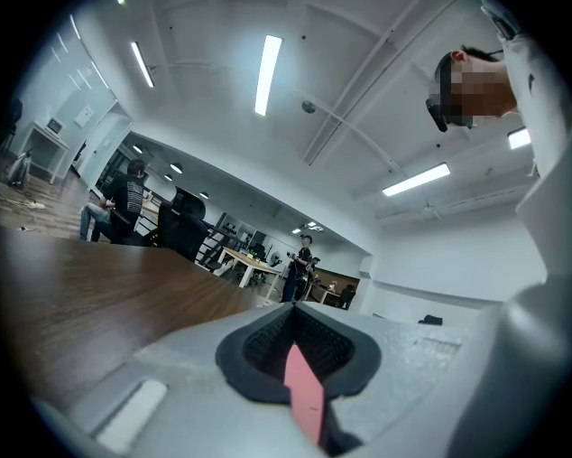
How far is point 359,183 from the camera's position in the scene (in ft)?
9.761

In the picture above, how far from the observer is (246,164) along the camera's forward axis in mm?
2804

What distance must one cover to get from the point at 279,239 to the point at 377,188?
3477 mm

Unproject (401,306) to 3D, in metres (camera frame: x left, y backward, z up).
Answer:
(-2.331, -1.979, -1.561)

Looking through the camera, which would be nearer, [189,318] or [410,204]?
[189,318]

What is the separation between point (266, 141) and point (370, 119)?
229.3 centimetres

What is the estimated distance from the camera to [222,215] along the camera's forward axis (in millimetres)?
4765

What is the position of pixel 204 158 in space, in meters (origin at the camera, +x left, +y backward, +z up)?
(1.828, -2.597, 1.580)

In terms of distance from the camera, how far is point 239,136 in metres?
2.822

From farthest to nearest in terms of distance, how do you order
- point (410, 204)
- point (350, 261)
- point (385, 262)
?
point (350, 261), point (385, 262), point (410, 204)

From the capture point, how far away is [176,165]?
12.366 feet

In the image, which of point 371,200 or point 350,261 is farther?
point 350,261

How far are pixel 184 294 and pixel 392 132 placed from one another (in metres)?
2.931

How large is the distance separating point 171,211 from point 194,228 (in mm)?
219

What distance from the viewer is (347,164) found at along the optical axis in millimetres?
2666

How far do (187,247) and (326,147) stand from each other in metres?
2.844

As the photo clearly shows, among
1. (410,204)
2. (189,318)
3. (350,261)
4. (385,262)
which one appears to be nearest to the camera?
(189,318)

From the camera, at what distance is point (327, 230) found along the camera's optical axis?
3.198 m

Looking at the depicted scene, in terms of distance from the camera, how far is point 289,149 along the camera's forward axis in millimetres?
3061

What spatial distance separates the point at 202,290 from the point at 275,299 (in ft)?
10.808

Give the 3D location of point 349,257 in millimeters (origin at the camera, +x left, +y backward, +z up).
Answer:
(-2185, -4339, -992)

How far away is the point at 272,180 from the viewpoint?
2.893 meters

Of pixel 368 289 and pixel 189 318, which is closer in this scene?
pixel 189 318
